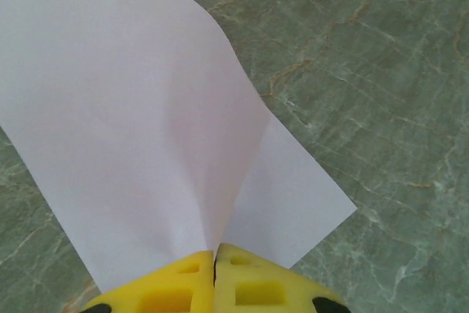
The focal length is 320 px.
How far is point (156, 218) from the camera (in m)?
0.121
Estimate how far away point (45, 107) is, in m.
0.138
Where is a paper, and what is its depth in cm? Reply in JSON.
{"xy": [121, 95], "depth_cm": 14.4}
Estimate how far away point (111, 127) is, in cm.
13.6
